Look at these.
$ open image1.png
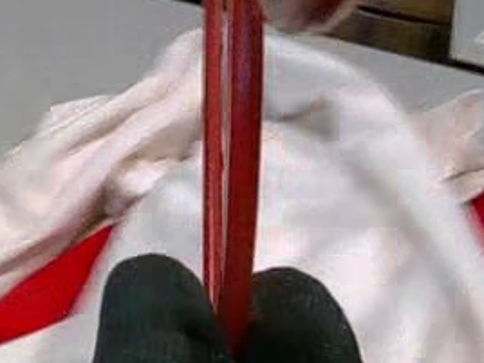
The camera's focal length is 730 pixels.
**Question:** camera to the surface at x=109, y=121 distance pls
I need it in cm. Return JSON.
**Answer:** {"value_cm": 33.9}

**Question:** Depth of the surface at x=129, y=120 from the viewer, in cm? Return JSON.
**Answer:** {"value_cm": 34.2}

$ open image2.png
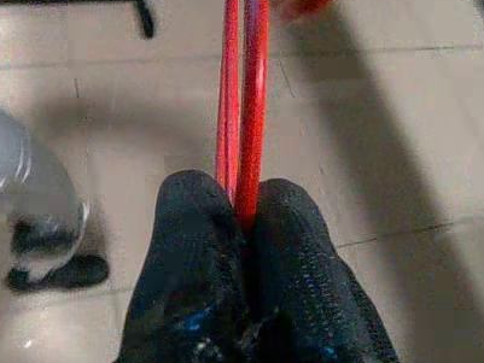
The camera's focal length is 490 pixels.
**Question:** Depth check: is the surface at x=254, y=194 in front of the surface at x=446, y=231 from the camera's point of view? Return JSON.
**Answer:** {"value": true}

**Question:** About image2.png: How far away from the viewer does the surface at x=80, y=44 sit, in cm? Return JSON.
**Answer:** {"value_cm": 109.7}

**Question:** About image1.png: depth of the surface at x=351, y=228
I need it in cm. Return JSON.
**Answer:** {"value_cm": 29.5}

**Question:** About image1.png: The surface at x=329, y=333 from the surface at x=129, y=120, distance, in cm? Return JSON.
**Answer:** {"value_cm": 27.4}

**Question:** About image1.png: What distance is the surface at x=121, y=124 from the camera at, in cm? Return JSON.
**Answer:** {"value_cm": 34.2}

